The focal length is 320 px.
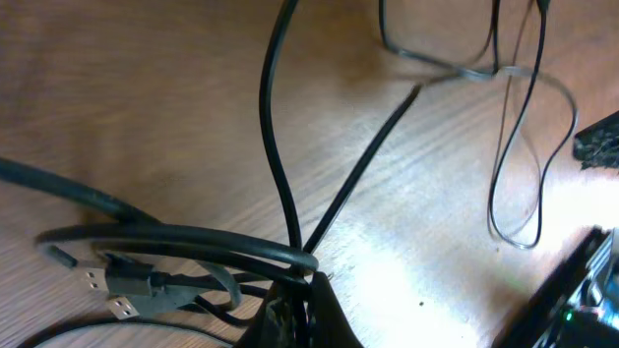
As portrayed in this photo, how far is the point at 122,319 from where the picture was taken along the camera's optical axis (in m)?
0.150

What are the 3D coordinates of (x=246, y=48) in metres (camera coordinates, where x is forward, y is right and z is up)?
(0.154, -0.030, 0.061)

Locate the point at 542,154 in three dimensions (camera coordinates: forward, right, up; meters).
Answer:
(0.357, 0.263, 0.022)

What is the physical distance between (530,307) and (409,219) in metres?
0.338

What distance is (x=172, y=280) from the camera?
0.142 metres

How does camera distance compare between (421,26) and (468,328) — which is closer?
(421,26)

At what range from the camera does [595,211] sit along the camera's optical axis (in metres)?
0.510

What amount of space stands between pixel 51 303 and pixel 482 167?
31.9 cm

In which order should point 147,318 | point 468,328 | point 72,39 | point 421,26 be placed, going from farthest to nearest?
1. point 468,328
2. point 421,26
3. point 147,318
4. point 72,39

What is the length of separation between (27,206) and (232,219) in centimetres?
8.4

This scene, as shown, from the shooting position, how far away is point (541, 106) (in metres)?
0.330

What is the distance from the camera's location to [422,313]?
0.293 meters

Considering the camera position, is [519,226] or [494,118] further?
[519,226]

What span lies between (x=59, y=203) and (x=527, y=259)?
1.566 feet

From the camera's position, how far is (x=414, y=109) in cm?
22.8

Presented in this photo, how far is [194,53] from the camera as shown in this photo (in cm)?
14.2

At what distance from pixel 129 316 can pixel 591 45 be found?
507mm

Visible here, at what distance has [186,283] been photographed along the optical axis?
144 millimetres

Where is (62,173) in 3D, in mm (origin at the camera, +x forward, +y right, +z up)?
(125, -98, 0)

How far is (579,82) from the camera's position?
14.44 inches

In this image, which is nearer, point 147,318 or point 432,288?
point 147,318

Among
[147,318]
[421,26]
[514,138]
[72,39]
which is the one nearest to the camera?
[72,39]

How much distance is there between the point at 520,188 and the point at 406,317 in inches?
7.54
